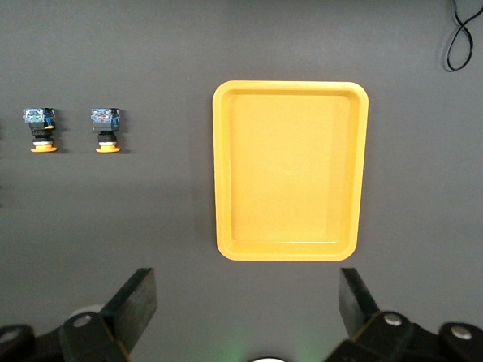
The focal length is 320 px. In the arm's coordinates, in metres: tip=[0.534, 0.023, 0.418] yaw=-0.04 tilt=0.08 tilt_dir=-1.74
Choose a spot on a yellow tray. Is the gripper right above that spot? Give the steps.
Yellow tray: at (291, 138)
Where the gripper would land: (256, 156)
Offset right in the picture ≈ 0.064 m
Offset up in the picture ≈ 0.032 m
Picture right, in the arm's axes = (cos(yaw), sin(yaw)) = (cos(-0.04), sin(-0.04)) = (0.999, -0.040)
Picture up, in the arm's axes = (-sin(yaw), cos(yaw)) = (0.040, 0.999)
Move = offset right × picture right + offset up × picture up = 0.064 × (0.999, -0.040) + 0.032 × (0.040, 0.999) = (0.065, 0.029) m
Goal = tip + move = (0.534, 0.023) + (0.065, 0.029) = (0.599, 0.052) m
Distance to move = √(0.065² + 0.029²) = 0.071 m
Lined up (within 0.02 m)? 0.071 ≥ 0.02, so no
